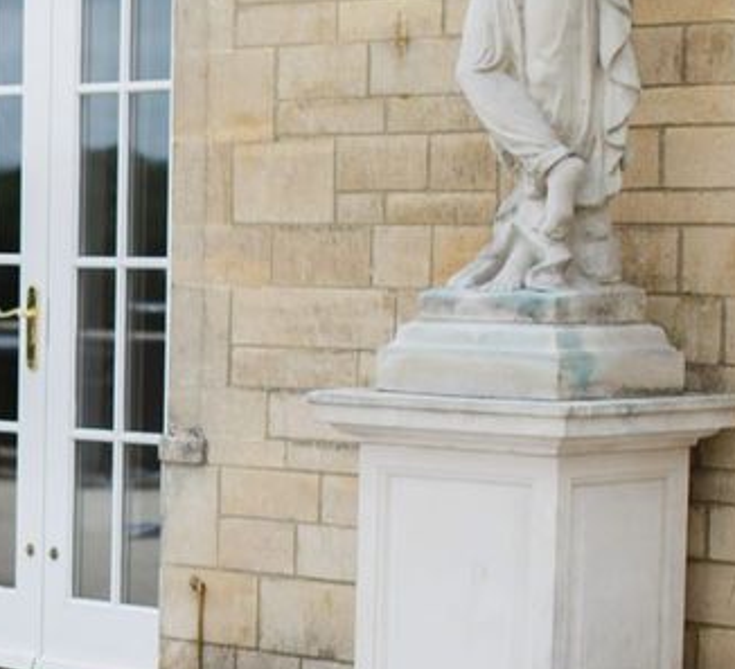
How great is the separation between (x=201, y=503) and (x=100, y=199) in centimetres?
107

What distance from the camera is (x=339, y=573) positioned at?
703cm

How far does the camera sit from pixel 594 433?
591 centimetres

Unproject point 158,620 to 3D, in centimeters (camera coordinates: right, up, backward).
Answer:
(-57, -79, -760)

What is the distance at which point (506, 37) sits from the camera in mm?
6224

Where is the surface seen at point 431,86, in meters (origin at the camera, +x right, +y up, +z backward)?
(0.16, 0.61, -6.89)

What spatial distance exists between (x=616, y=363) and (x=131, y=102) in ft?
7.38

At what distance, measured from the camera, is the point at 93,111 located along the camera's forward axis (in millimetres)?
7946

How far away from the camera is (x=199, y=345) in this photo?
734 centimetres

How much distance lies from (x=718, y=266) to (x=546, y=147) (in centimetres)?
53

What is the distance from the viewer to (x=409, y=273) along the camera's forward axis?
6.92 meters

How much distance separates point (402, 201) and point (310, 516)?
844mm

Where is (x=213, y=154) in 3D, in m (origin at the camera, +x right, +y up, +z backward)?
(-0.41, 0.47, -7.32)

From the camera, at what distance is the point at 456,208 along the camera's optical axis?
22.5 ft

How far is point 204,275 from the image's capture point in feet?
24.1

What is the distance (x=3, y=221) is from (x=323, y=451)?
1.58 metres

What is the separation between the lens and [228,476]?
7.27 m

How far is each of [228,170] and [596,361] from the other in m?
1.59
